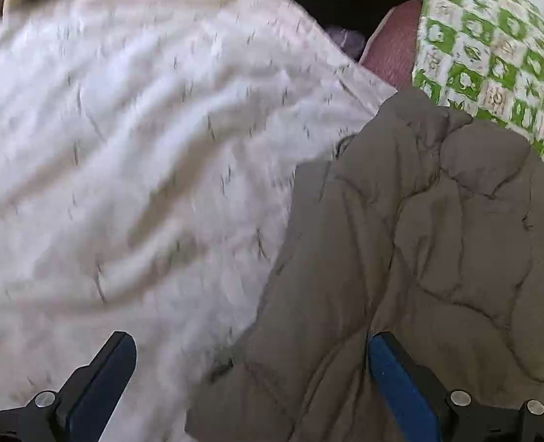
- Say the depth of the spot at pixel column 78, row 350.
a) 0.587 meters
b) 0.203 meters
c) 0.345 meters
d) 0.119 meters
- d
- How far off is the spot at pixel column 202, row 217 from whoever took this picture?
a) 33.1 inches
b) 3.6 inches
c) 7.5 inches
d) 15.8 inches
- c
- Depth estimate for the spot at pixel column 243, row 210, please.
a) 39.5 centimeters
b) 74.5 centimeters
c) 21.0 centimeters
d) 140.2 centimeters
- c
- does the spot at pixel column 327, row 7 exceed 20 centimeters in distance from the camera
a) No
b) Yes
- b
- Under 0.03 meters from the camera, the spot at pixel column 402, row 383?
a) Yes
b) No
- b
